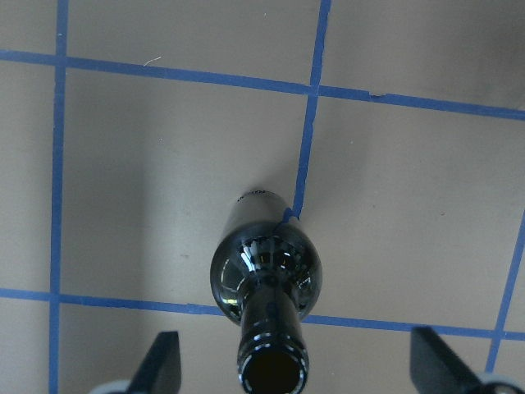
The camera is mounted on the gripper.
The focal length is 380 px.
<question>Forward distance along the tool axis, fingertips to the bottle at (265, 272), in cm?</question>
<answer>Only counting the approach direction, the bottle at (265, 272) is forward of the fingertip plane by 5.6 cm.</answer>
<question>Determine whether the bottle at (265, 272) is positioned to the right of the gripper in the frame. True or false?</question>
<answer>false</answer>
